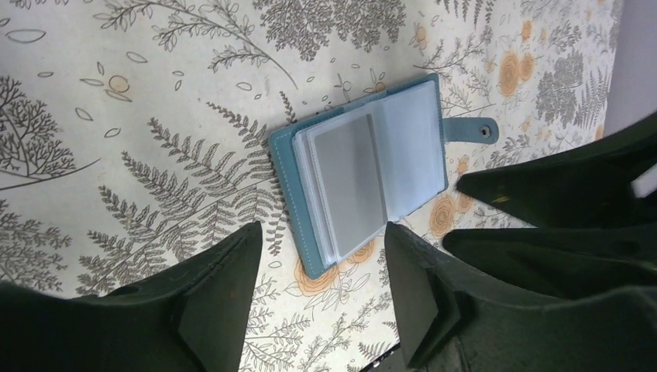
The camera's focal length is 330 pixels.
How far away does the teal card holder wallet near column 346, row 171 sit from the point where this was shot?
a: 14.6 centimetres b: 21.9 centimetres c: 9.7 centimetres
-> b
